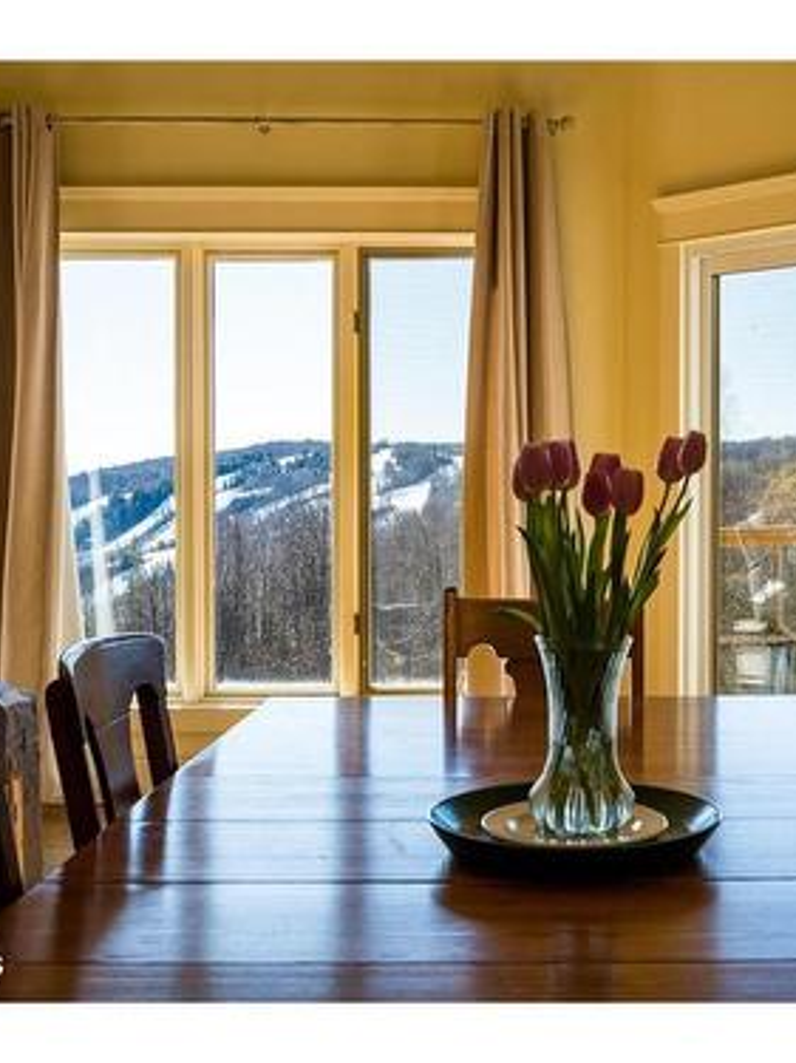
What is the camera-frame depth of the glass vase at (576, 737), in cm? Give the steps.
Edge pixels: (589, 648), (581, 839)
Real size across the line of sight ≈ 23.0 cm
Size in pixels = √((589 − 581)² + (839 − 648)²) = 191 px
Focal length ≈ 1160 px
Distance from the camera = focal length × real size ÷ size in pixels = 1160 × 23.0 ÷ 191 = 139.7 cm
